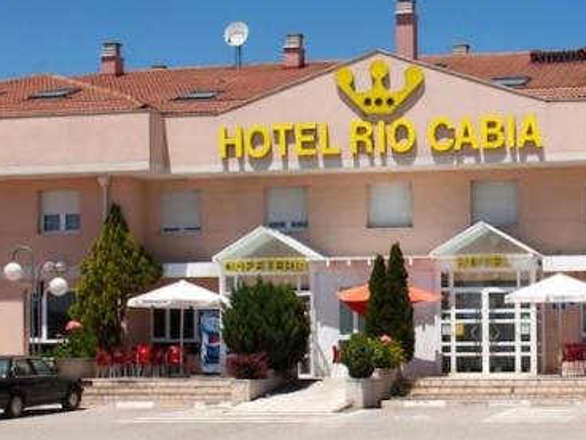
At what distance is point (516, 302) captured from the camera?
37.3 metres

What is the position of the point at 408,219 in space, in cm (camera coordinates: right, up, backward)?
(283, 2, -4069)

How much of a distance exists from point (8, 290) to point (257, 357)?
27.8 ft

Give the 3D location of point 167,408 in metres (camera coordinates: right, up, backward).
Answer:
(-2.72, -4.10, -36.21)

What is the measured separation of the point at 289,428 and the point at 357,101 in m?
12.7

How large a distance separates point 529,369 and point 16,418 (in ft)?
40.9

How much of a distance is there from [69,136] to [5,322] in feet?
16.4

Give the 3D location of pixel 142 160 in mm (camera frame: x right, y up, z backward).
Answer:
(-3673, 1459, -40626)

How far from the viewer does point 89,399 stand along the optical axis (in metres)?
37.6

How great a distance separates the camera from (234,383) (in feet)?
119

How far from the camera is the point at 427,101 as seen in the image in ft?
130

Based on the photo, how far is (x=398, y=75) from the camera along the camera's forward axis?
39.9m

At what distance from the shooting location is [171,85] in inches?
1868

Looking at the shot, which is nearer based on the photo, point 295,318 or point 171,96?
point 295,318

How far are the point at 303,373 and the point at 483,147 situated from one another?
23.2ft

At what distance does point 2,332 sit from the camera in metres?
42.0

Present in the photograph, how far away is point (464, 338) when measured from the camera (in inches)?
1555

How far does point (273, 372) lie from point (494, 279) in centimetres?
584

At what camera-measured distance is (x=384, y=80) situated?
3996cm

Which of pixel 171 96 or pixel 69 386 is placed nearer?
pixel 69 386

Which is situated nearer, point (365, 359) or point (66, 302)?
point (365, 359)
